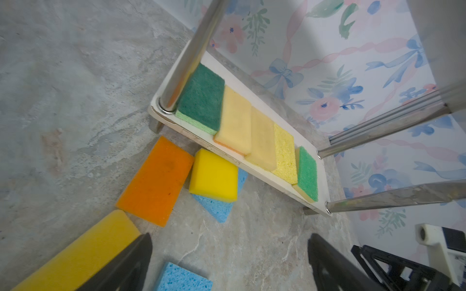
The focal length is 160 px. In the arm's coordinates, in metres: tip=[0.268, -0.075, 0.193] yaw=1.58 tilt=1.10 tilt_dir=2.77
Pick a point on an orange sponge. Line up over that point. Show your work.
Orange sponge: pixel (149, 196)
Where the gripper would land: (147, 246)
Gap right in the picture ≈ -0.015 m
Gap up in the picture ≈ 0.058 m
Picture right, in the arm's axes = (cos(yaw), sin(yaw)) = (cos(1.58), sin(1.58)) = (-0.009, 1.000)
Picture up, in the arm's axes = (-sin(yaw), cos(yaw)) = (-1.000, -0.009)
Move = gap right × picture right + gap up × picture up = -0.015 × (-0.009, 1.000) + 0.058 × (-1.000, -0.009) = (-0.058, -0.016) m
Goal = tip + move = (0.268, -0.075) + (-0.058, -0.016) = (0.210, -0.091) m
Distance to move = √((-0.058)² + (-0.016)²) = 0.060 m
Lined up before moving (within 0.02 m)? 0.060 ≥ 0.02, so no
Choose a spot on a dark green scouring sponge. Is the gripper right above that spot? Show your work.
Dark green scouring sponge: pixel (201, 98)
Where the gripper would land: (147, 246)
Gap right in the picture ≈ 0.018 m
Gap up in the picture ≈ 0.197 m
Picture right, in the arm's axes = (cos(yaw), sin(yaw)) = (cos(1.58), sin(1.58)) = (-0.009, 1.000)
Picture up, in the arm's axes = (-sin(yaw), cos(yaw)) = (-1.000, -0.009)
Move = gap right × picture right + gap up × picture up = 0.018 × (-0.009, 1.000) + 0.197 × (-1.000, -0.009) = (-0.197, 0.016) m
Goal = tip + move = (0.268, -0.075) + (-0.197, 0.016) = (0.071, -0.059) m
Distance to move = √((-0.197)² + 0.016²) = 0.198 m
Lined up (within 0.02 m)? 0.198 ≥ 0.02, so no
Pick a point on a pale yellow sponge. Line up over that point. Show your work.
Pale yellow sponge: pixel (232, 136)
Where the gripper would land: (147, 246)
Gap right in the picture ≈ 0.080 m
Gap up in the picture ≈ 0.150 m
Picture right, in the arm's axes = (cos(yaw), sin(yaw)) = (cos(1.58), sin(1.58)) = (-0.009, 1.000)
Picture up, in the arm's axes = (-sin(yaw), cos(yaw)) = (-1.000, -0.009)
Move = gap right × picture right + gap up × picture up = 0.080 × (-0.009, 1.000) + 0.150 × (-1.000, -0.009) = (-0.151, 0.079) m
Goal = tip + move = (0.268, -0.075) + (-0.151, 0.079) = (0.117, 0.004) m
Distance to move = √((-0.151)² + 0.079²) = 0.170 m
Lined up before moving (within 0.02 m)? 0.170 ≥ 0.02, so no
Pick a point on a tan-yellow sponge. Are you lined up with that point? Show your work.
Tan-yellow sponge: pixel (285, 171)
Where the gripper would land: (147, 246)
Gap right in the picture ≈ 0.225 m
Gap up in the picture ≈ 0.128 m
Picture right, in the arm's axes = (cos(yaw), sin(yaw)) = (cos(1.58), sin(1.58)) = (-0.009, 1.000)
Picture up, in the arm's axes = (-sin(yaw), cos(yaw)) = (-1.000, -0.009)
Move = gap right × picture right + gap up × picture up = 0.225 × (-0.009, 1.000) + 0.128 × (-1.000, -0.009) = (-0.130, 0.224) m
Goal = tip + move = (0.268, -0.075) + (-0.130, 0.224) = (0.138, 0.149) m
Distance to move = √((-0.130)² + 0.224²) = 0.259 m
Lined up (within 0.02 m)? 0.259 ≥ 0.02, so no
